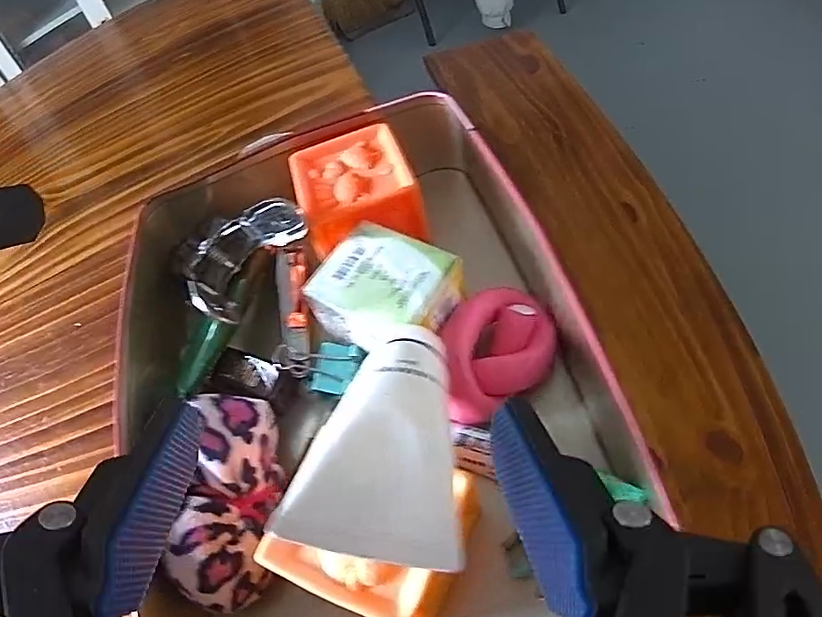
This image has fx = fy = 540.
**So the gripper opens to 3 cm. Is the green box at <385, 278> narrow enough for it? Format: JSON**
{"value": false}

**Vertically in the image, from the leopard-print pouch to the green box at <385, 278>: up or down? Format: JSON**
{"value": "up"}

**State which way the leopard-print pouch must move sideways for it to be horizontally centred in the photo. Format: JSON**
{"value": "right"}

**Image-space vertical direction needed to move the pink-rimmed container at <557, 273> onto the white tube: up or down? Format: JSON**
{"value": "down"}

